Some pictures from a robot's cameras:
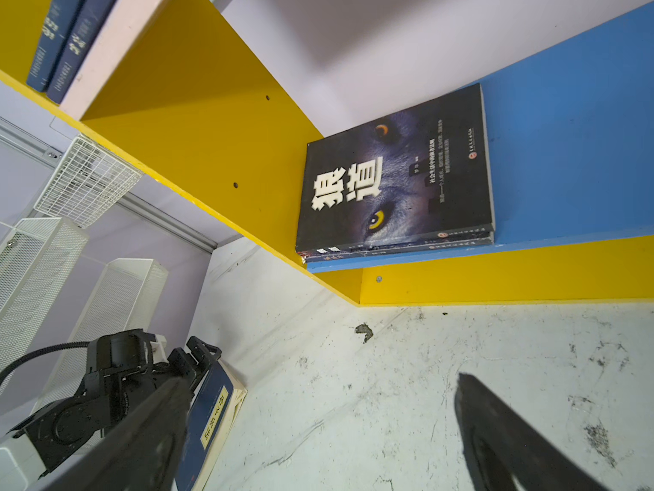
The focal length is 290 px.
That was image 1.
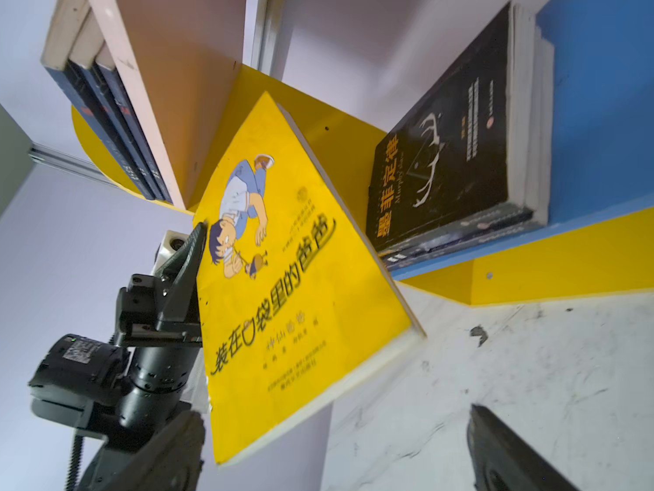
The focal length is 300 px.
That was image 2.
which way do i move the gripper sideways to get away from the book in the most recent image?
left
